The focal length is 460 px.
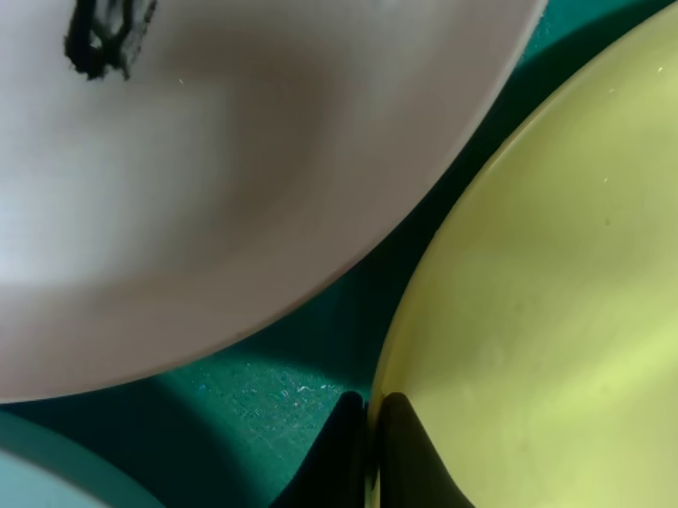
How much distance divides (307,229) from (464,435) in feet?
0.22

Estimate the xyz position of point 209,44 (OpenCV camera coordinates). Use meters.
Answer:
(-0.021, -0.034, 0.077)

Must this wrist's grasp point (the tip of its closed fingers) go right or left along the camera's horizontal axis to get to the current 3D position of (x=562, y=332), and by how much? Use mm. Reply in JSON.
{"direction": "right", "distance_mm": 45}

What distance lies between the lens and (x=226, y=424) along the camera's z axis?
10.7cm

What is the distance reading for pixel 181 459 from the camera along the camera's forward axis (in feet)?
0.36

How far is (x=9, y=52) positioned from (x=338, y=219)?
2.35 inches

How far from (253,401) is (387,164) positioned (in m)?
0.06

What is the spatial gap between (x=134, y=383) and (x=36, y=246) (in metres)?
0.04

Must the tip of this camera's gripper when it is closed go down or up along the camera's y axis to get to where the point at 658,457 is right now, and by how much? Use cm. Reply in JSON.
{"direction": "down", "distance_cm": 1.9}

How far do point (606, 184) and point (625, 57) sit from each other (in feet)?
0.08

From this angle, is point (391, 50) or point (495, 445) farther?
point (495, 445)

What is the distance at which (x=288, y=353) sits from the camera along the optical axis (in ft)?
0.34

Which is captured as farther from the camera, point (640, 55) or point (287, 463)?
point (287, 463)

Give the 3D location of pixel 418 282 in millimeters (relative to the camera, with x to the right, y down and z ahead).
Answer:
(17, 6, 95)

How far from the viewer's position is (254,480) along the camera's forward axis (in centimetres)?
11.3

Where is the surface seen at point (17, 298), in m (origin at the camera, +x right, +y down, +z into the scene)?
(-0.059, 0.008, 0.088)

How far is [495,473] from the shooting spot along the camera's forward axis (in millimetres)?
112

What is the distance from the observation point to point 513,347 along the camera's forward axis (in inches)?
3.95

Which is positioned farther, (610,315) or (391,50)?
(610,315)

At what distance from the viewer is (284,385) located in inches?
4.11

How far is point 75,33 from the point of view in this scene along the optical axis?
0.251 feet

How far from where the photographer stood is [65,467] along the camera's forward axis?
0.09 m

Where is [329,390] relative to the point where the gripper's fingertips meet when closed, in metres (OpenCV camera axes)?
(-0.008, -0.003, 0.010)

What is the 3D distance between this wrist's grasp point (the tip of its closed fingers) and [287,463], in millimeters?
30

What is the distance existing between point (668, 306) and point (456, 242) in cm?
5.4
